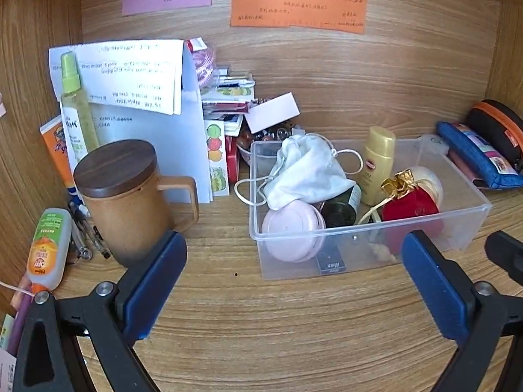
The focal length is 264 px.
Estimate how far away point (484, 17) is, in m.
0.369
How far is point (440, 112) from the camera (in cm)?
47.3
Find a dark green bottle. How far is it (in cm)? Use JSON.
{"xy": [342, 208], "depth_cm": 28.3}
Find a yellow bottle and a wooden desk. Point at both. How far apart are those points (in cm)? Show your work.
Yellow bottle: at (378, 160), depth ≈ 30.3 cm
Wooden desk: at (294, 331), depth ≈ 19.5 cm
Offset in the image plane ≈ 17.9 cm
Depth offset = 30.3 − 19.5 = 10.8 cm
Total distance = √(offset in the image plane² + depth offset²) = √(17.9² + 10.8²) = 20.9 cm
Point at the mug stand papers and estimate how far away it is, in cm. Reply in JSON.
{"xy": [136, 83], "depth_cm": 21.4}
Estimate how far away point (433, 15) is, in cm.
36.9
